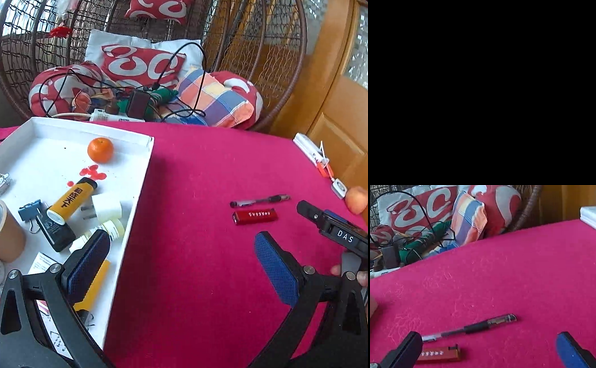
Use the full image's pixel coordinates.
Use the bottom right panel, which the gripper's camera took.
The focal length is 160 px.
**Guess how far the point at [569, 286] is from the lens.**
Approx. 20.7 cm.

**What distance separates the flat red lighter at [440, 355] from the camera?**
Approx. 16.0 cm.

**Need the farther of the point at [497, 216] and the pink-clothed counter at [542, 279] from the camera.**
The point at [497, 216].

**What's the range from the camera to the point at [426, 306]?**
Approx. 24.6 cm.

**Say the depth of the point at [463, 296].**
Approx. 24.4 cm.

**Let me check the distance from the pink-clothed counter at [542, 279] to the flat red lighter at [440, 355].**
Approx. 17.9 cm.

